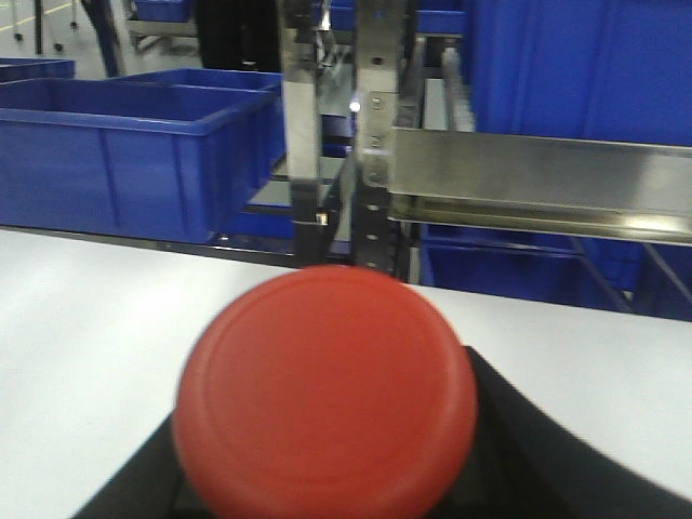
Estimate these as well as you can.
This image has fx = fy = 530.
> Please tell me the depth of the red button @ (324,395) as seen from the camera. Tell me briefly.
Maybe 7.4 cm.
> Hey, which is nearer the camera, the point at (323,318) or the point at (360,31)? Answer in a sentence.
I'd say the point at (323,318).
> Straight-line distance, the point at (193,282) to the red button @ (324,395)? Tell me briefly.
Around 55.8 cm, point to point.
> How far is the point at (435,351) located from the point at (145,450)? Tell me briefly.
Estimated: 4.8 cm.
